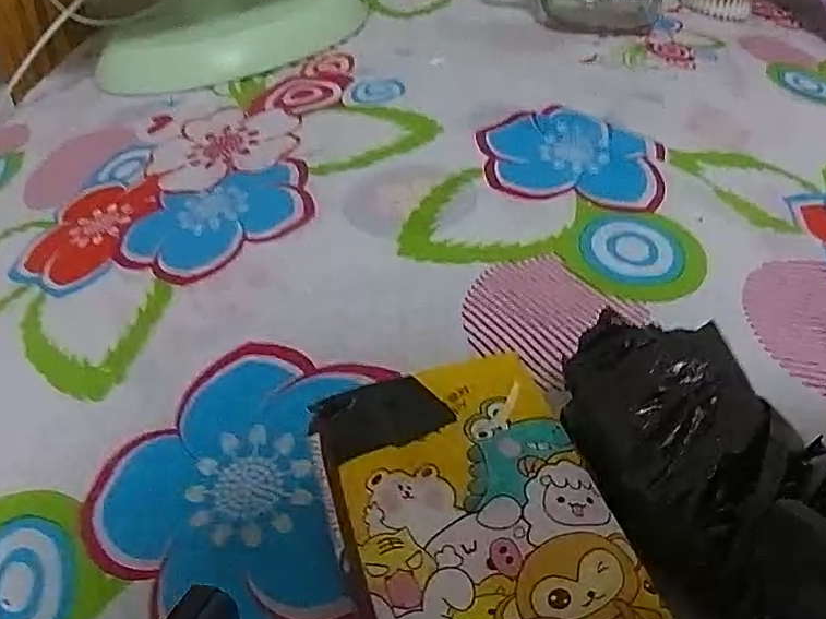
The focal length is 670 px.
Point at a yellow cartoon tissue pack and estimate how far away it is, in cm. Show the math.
Pixel: (490, 568)
Endpoints: (354, 587), (602, 499)
Size in pixels = √((602 - 354)² + (587 - 499)²) = 263 px
Real size ≈ 4.8 cm
Distance = focal length · real size / size in pixels = 670 · 4.8 / 263 = 12.2 cm
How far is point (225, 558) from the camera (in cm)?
13.9
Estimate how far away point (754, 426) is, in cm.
12.8
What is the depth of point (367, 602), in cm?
11.4
